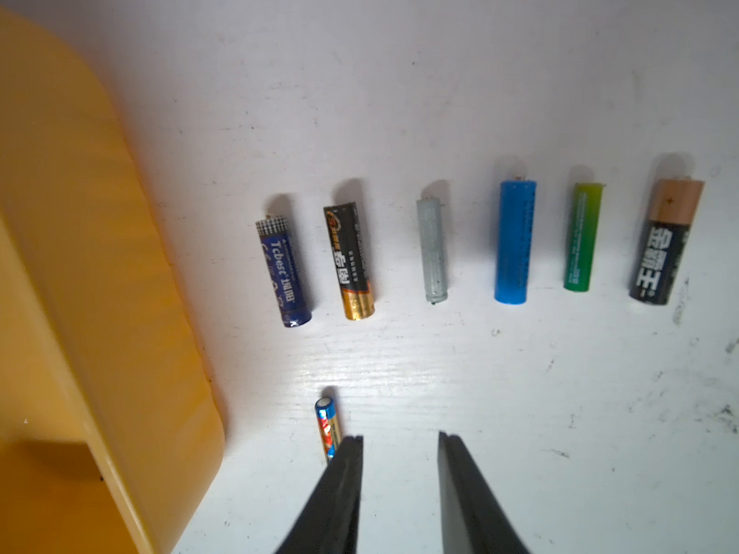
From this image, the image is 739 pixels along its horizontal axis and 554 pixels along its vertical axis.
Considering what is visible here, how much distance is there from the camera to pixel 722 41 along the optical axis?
0.343 ft

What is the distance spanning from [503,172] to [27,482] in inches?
12.26

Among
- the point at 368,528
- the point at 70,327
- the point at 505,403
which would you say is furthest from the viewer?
the point at 368,528

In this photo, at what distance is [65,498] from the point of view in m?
0.20

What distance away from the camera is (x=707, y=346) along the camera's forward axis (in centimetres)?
13.2

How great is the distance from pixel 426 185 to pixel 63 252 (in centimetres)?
12.8

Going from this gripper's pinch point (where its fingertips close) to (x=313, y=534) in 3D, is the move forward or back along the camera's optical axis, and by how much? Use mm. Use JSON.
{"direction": "back", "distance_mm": 34}

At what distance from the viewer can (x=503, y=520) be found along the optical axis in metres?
0.06

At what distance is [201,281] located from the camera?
0.530 feet

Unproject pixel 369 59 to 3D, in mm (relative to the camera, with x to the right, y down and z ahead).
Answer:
(0, -82, 125)

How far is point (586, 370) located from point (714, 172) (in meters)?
0.10

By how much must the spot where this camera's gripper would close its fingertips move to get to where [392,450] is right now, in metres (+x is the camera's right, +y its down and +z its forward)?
(0.004, 0.039, 0.076)

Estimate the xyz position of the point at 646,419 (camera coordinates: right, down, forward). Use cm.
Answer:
(14.1, 6.8, 14.6)

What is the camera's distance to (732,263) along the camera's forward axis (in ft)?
0.40

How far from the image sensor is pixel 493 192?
0.13 metres

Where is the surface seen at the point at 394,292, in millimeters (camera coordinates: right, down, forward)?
(12, 7, 148)

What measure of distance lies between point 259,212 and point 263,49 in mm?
62

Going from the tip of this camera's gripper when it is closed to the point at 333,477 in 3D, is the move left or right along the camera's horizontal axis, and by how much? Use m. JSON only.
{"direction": "left", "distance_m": 0.017}

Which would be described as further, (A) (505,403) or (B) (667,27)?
(A) (505,403)

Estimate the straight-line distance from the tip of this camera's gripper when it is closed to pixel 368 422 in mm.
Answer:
78

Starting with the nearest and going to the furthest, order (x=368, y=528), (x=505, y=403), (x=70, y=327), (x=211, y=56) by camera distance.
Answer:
(x=70, y=327)
(x=211, y=56)
(x=505, y=403)
(x=368, y=528)

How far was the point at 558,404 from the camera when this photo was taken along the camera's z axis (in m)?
0.15

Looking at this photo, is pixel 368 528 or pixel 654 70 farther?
pixel 368 528

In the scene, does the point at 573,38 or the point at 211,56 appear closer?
the point at 573,38

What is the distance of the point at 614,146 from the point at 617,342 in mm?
84

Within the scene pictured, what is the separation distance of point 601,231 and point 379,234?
97mm

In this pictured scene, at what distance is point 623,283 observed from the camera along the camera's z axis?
0.13 metres
